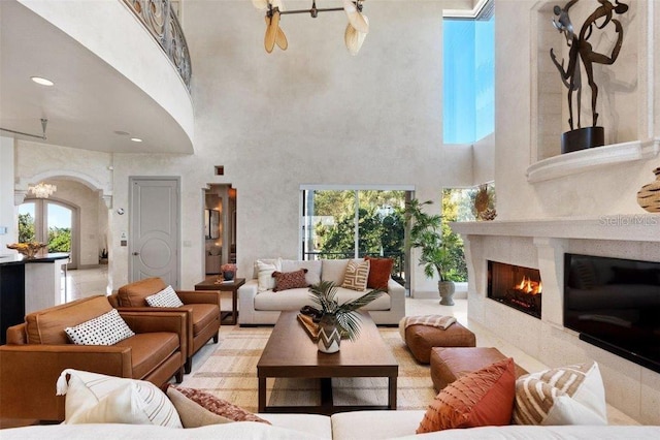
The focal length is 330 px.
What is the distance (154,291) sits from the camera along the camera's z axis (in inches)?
139

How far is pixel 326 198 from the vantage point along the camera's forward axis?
6.50 m

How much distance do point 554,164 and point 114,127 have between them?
554 cm

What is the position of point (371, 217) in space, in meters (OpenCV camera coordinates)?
(0.83, -0.05, 6.52)

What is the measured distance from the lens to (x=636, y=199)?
2.45m

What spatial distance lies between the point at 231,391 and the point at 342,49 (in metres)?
6.04

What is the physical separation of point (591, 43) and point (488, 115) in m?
2.86

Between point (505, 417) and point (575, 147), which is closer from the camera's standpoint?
point (505, 417)

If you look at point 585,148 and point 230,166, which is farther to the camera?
point 230,166

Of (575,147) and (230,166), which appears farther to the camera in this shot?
(230,166)

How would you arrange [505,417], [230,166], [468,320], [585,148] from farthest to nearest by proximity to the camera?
[230,166], [468,320], [585,148], [505,417]

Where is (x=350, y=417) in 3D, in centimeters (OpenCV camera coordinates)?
(10, 99, 164)

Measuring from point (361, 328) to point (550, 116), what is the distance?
3.06m

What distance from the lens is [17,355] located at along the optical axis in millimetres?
2146

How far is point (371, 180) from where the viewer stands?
636cm

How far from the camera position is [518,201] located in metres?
3.96

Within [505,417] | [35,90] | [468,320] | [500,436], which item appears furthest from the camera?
[468,320]

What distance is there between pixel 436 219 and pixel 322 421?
5.07m

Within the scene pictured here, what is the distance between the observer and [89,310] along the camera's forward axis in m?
2.65

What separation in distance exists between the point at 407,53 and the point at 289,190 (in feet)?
11.5

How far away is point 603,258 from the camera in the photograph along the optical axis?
265cm

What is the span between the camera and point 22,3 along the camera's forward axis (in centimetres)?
206

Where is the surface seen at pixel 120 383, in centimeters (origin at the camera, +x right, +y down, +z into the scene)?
(-77, 60, 121)
